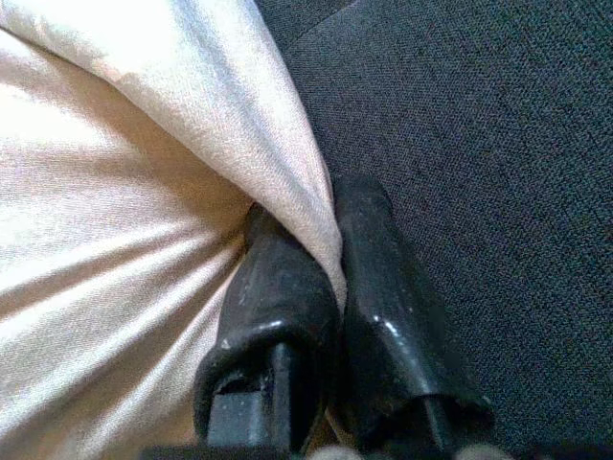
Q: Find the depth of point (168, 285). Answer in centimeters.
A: 7.3
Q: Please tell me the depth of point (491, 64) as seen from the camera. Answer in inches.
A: 3.8
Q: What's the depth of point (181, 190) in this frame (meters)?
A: 0.077
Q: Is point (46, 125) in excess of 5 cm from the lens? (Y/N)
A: Y.
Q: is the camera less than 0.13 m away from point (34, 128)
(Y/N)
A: Y.
